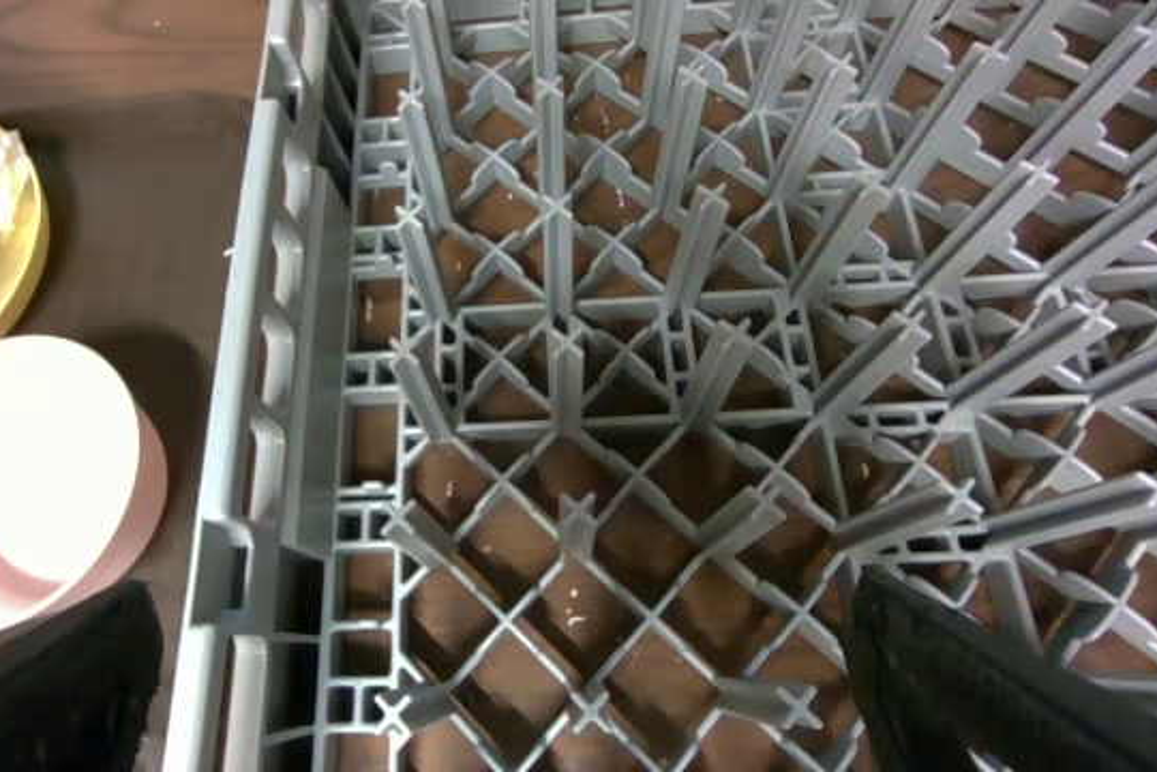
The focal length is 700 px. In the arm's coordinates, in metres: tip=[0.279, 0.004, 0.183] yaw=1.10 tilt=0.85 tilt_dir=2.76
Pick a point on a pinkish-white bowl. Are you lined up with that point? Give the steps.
Pinkish-white bowl: pixel (7, 496)
Going straight down, the gripper lands at: (541, 670)
Gap right in the picture: about -0.237 m
Gap up in the picture: about 0.071 m
Picture right, in the arm's axes = (cos(yaw), sin(yaw)) = (cos(1.10), sin(1.10)) = (0.454, 0.891)
Picture up, in the arm's axes = (-sin(yaw), cos(yaw)) = (-0.891, 0.454)
Move = gap right * picture right + gap up * picture up = -0.237 * (0.454, 0.891) + 0.071 * (-0.891, 0.454) = (-0.171, -0.179) m
Goal = tip + move = (0.279, 0.004) + (-0.171, -0.179) = (0.108, -0.175) m
Length of the move = sqrt((-0.171)^2 + (-0.179)^2) = 0.248 m
Lined up (within 0.02 m)? 0.248 >= 0.02, so no
